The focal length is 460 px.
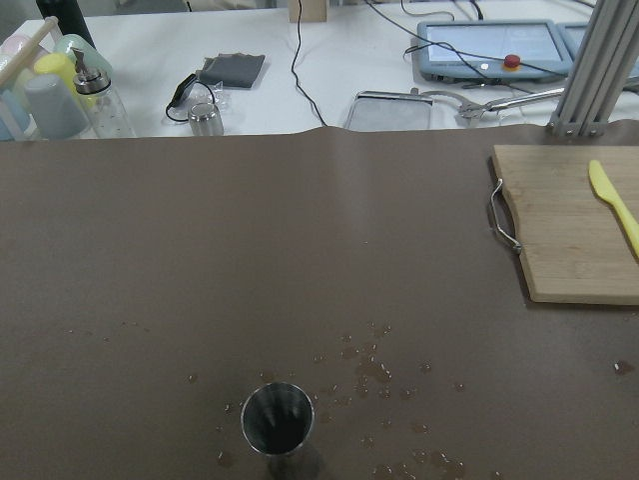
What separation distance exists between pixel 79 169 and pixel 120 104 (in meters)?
0.148

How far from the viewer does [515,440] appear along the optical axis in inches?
15.41

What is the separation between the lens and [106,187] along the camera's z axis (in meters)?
0.626

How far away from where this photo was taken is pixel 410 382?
0.429m

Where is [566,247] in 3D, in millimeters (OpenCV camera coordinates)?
(264, 5, 498)

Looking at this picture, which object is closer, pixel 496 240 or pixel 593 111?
pixel 496 240

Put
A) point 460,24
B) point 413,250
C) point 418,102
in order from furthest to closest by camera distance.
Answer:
point 460,24
point 418,102
point 413,250

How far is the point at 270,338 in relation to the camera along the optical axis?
46.6cm

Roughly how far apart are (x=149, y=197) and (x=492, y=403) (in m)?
0.471

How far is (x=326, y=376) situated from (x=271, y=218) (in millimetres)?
217

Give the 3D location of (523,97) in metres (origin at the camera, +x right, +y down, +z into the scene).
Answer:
(0.367, -0.262, 0.837)

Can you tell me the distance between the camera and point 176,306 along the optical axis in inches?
19.54

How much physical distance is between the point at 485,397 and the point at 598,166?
343 mm

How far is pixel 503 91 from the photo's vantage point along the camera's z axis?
0.900 meters

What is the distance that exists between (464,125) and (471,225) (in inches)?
14.09

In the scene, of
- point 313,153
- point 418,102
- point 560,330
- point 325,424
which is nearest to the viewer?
point 325,424

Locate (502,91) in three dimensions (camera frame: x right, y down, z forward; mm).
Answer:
(354, -293, 900)

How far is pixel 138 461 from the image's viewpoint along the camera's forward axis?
15.60 inches

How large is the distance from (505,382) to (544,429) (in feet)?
0.158

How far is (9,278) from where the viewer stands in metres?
0.532

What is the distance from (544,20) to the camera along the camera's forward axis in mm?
1018

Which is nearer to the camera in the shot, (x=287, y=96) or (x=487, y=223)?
(x=487, y=223)

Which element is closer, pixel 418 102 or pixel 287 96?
pixel 418 102
